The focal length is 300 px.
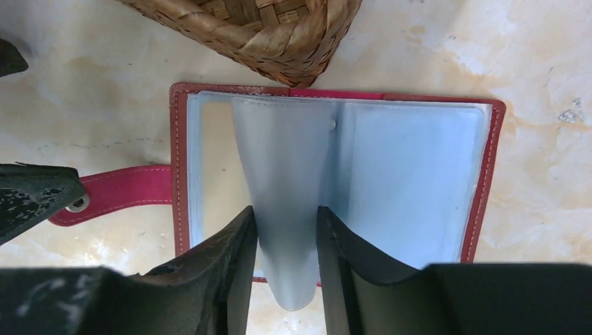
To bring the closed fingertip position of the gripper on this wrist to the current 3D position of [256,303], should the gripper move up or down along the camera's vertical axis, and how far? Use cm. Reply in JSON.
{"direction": "down", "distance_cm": 5.6}

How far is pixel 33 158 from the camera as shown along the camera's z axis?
16.0 centimetres

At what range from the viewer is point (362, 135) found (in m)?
0.145

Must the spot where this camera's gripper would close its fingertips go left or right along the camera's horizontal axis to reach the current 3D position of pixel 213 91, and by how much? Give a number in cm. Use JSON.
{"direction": "left", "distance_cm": 3.6}

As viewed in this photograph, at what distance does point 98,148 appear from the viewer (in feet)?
0.515

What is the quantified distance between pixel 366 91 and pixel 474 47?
0.053 metres

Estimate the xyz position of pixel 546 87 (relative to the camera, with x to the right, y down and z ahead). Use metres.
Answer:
(0.118, -0.038, 0.140)

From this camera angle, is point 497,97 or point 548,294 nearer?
point 548,294

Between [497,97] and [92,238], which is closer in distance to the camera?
[497,97]

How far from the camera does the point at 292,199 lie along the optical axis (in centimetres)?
13.1

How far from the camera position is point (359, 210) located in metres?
0.154

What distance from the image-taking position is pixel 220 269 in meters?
0.075

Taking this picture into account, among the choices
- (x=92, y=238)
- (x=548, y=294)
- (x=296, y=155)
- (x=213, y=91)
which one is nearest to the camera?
(x=548, y=294)

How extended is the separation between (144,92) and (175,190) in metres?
0.052

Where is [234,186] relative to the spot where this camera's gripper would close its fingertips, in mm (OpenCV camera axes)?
(-28, -12, 9)

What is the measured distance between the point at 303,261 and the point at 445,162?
0.276ft

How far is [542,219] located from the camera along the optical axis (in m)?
0.154

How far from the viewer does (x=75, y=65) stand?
5.83 inches

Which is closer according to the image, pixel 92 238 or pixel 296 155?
pixel 296 155

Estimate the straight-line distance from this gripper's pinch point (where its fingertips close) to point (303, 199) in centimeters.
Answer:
2.0

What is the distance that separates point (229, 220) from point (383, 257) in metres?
0.100

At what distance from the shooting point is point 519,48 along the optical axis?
5.39 inches

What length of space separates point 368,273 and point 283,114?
0.071m

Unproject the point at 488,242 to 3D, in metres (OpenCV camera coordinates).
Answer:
(0.102, 0.039, 0.158)

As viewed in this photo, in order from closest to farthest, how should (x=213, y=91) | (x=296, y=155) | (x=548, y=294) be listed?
(x=548, y=294) → (x=296, y=155) → (x=213, y=91)

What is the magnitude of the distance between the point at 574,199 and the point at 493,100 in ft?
0.220

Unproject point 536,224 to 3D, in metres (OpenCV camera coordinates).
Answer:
(0.125, 0.028, 0.155)
